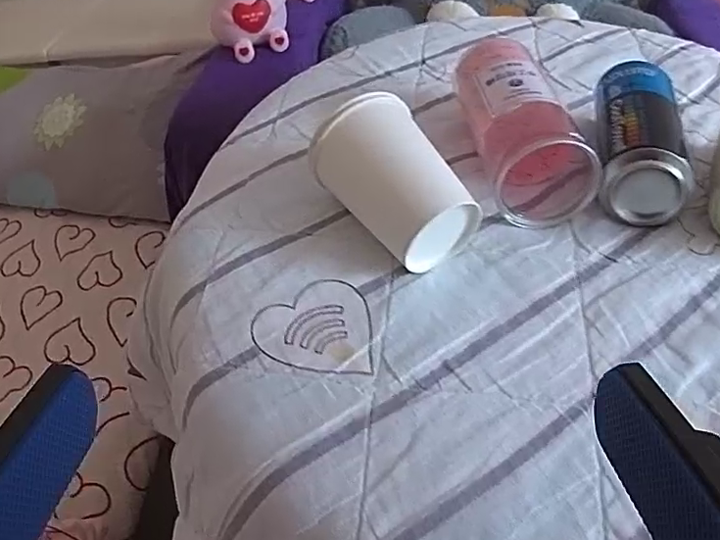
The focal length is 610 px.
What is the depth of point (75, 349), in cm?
83.2
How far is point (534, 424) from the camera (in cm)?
25.9
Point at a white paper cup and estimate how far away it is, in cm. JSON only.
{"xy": [373, 158], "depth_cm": 33.5}
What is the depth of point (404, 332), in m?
0.308
